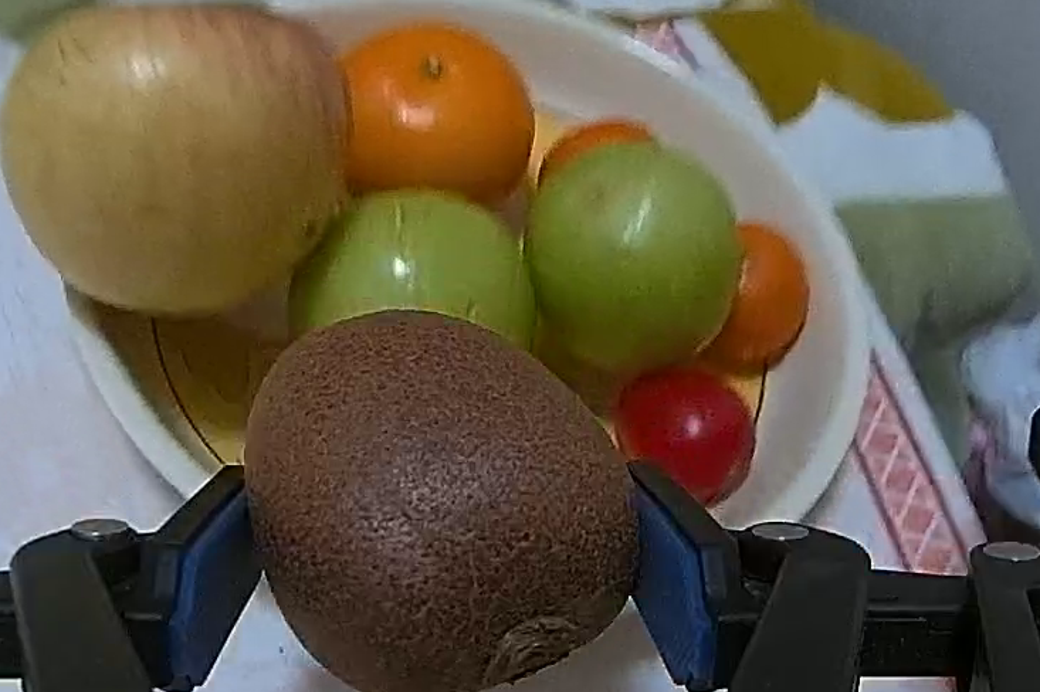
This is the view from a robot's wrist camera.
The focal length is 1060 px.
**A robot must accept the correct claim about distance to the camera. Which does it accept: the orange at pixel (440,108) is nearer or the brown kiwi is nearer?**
the brown kiwi is nearer

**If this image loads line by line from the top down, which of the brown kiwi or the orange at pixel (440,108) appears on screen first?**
the orange

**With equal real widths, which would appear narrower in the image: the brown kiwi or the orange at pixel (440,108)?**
the orange

